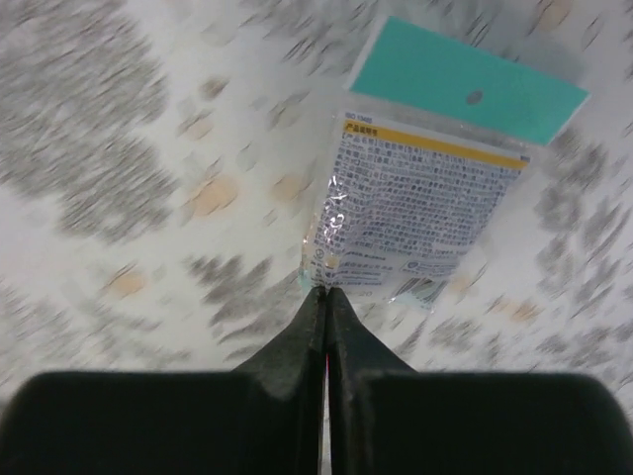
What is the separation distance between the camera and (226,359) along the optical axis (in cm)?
21.1

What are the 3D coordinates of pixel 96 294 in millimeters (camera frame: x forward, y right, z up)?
(181, -92, -24)

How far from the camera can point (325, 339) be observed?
0.324 feet

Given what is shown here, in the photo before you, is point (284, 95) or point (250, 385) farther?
point (284, 95)

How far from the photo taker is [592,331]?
0.211m

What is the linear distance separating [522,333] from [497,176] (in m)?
0.114

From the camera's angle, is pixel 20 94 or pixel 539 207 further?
pixel 539 207

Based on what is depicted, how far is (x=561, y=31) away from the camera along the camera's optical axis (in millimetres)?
123

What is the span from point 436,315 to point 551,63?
114mm

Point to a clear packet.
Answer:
(440, 189)

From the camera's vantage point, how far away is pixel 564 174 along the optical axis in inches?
6.04

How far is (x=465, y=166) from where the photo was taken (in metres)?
0.125

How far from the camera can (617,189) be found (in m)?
0.159

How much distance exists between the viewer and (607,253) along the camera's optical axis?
0.586 ft

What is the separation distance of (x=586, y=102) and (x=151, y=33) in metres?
0.135

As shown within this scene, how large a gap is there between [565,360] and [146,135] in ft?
0.760

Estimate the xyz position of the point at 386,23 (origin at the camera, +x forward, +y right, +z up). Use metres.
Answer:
(0.115, 0.019, 0.058)
